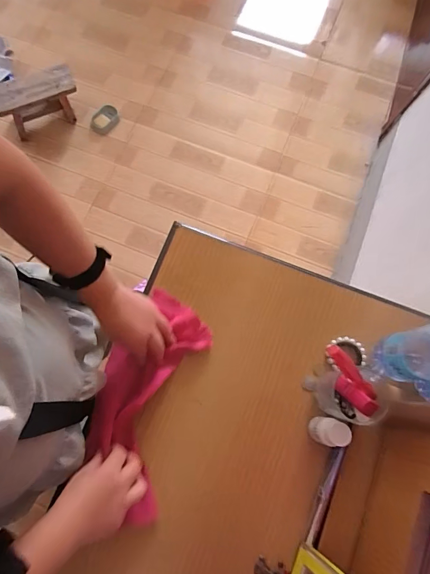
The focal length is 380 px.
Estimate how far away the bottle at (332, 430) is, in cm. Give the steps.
Endpoints: (308, 425), (351, 439)
Physical span ≈ 6.5 cm
Apparent span = sqrt((351 - 308)^2 + (439 - 425)^2) = 45 px
Distance from the camera = focal length * physical span / apparent span = 380 * 6.5 / 45 = 54.9 cm
